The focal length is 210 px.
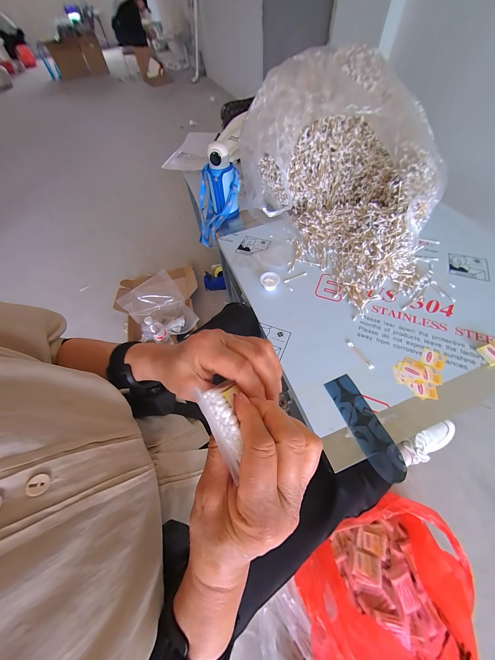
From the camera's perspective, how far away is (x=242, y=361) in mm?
185

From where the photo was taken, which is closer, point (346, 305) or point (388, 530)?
point (346, 305)

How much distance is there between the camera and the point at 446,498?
69.2 centimetres

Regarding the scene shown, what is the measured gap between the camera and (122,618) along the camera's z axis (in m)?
0.132

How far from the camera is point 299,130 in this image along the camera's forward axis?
634 millimetres

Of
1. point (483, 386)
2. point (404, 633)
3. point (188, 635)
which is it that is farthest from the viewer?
point (404, 633)

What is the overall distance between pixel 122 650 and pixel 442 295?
2.526 ft

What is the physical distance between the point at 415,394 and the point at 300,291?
1.135ft

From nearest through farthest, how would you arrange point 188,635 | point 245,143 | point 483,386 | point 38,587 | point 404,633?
point 38,587, point 188,635, point 483,386, point 404,633, point 245,143

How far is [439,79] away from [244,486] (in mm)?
1760

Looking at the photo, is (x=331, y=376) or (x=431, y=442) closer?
(x=331, y=376)

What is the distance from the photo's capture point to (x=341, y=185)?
710mm

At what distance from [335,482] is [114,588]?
1.304 feet

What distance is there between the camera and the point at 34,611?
11.0 centimetres

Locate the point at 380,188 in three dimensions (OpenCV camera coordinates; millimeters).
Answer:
(400, -424, 643)

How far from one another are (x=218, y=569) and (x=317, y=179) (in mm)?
881

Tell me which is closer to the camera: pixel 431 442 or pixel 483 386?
pixel 483 386

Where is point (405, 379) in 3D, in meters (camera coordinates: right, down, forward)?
(0.334, 0.105, 0.454)

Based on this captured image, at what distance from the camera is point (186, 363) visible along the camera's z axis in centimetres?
19.3

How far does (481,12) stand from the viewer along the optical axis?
0.802 meters

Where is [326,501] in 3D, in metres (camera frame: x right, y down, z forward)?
(0.145, 0.316, 0.397)

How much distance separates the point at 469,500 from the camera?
0.684 meters

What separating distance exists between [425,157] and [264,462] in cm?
78.7
